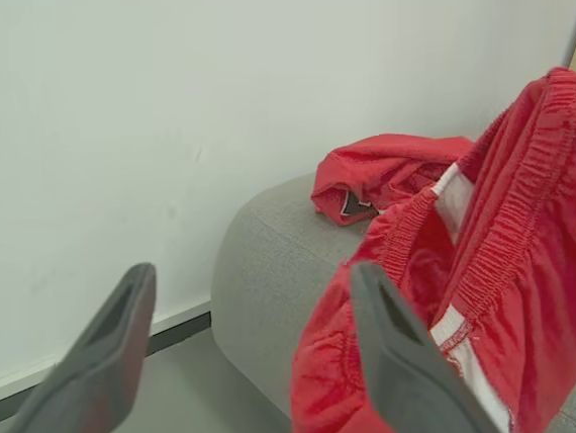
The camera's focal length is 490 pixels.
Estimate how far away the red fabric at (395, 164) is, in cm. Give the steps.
Physical size ≈ 16.2 cm
Edges: (313, 200), (459, 137)
Size in pixels = √((459 - 313)² + (200 - 137)²) = 159 px
Depth = focal length · physical size / size in pixels = 490 · 16.2 / 159 = 49.9 cm
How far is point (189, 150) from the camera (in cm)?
69.4
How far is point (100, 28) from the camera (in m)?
0.545
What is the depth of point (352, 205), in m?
0.535
